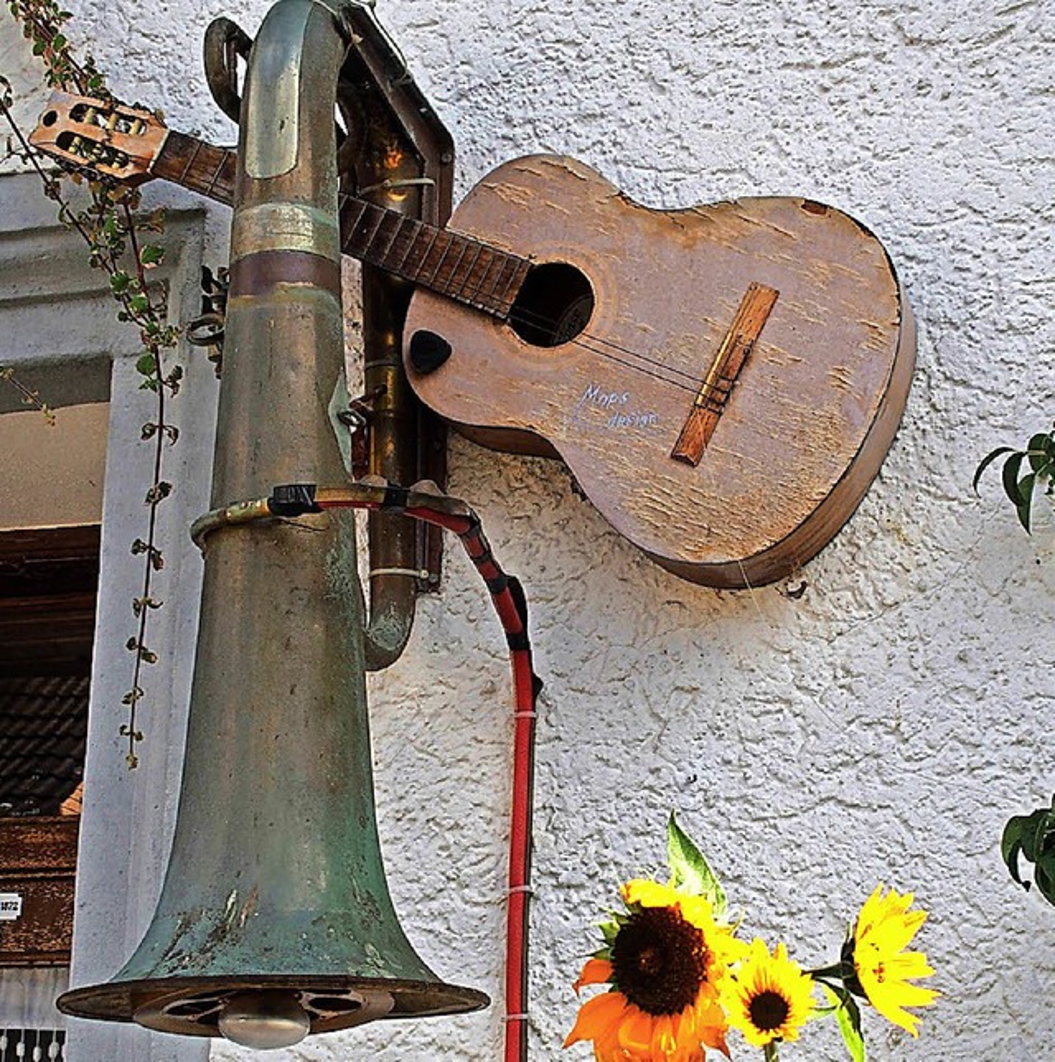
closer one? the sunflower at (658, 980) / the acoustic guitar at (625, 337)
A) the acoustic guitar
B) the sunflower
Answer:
B) the sunflower
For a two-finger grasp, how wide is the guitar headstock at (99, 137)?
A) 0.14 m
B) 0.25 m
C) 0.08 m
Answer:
C) 0.08 m
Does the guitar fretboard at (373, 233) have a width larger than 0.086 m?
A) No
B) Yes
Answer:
A) No
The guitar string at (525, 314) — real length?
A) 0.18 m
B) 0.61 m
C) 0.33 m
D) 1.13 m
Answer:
B) 0.61 m
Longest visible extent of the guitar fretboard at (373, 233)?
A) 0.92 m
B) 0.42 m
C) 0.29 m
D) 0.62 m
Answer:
B) 0.42 m
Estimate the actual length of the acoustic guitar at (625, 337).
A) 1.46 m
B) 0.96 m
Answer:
B) 0.96 m
